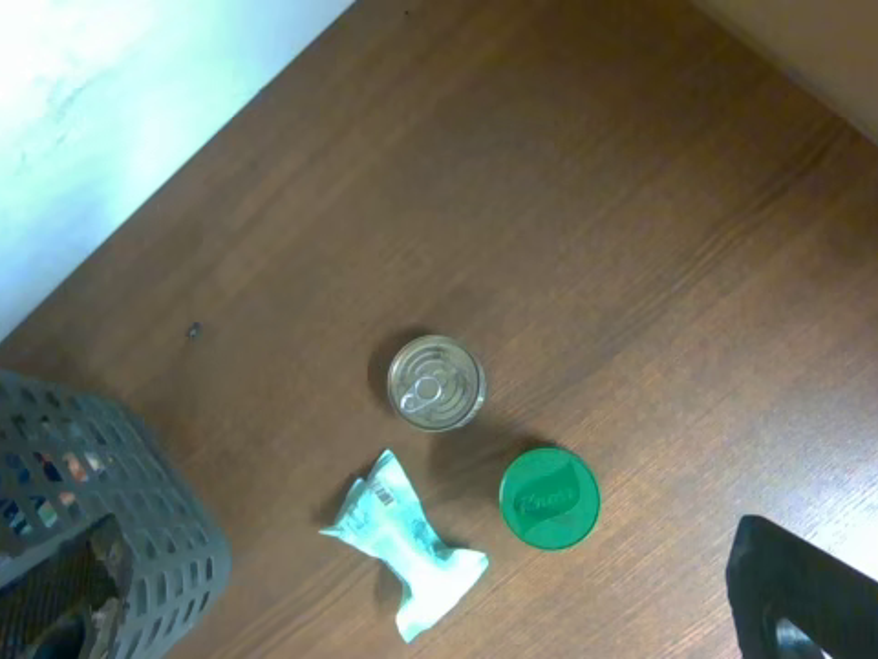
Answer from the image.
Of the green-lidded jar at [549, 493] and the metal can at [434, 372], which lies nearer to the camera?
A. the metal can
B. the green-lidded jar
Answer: B
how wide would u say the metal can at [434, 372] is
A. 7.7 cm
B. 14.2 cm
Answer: A
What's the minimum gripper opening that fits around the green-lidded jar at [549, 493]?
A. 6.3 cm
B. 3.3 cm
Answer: A
